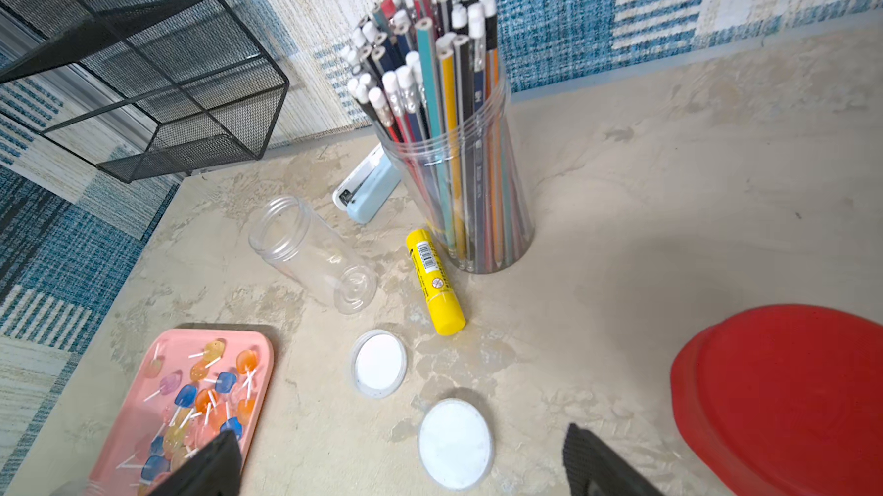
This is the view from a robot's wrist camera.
Tell me if the red lid is further right than the fingers. yes
How far is the fingertip position from the stapler? (in centimeters) approximately 30.8 cm
Lining up with the pencil jar — what's the left/right and up/down move for the gripper? (in centimeters) right 3.3 cm, up 4.0 cm
Tool tip moves 11 cm along its heading. Still short of the pencil jar afterwards? yes
Is the yellow glue stick left or right of the robot hand? right
Would a 2.9 cm advance of the TCP along its approach vector fall short of the red lid? no
